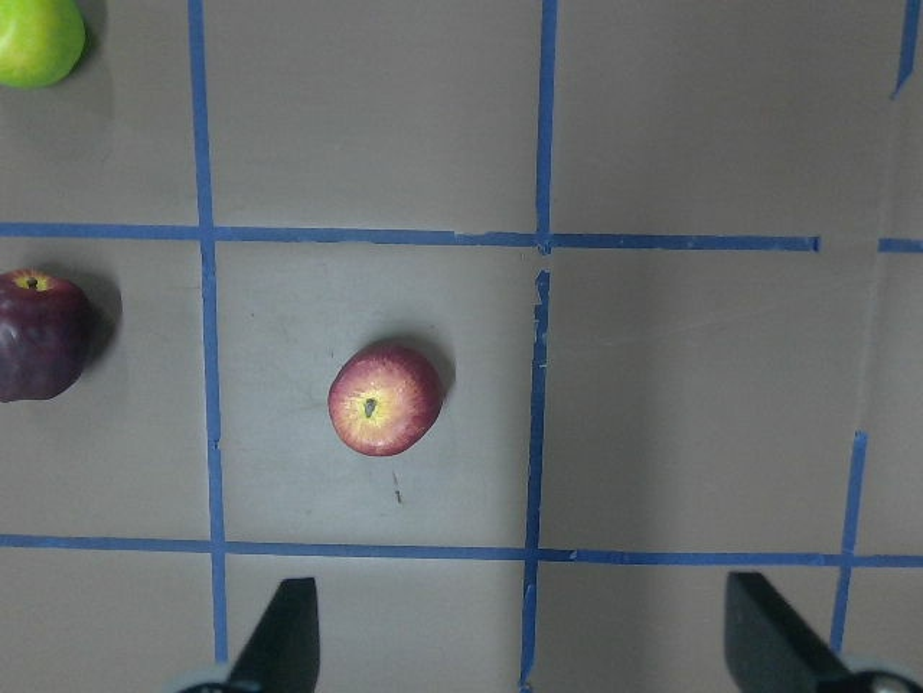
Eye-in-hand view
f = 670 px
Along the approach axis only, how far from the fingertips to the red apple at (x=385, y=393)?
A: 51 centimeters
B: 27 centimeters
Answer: B
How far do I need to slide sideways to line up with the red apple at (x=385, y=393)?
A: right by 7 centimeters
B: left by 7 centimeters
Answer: B
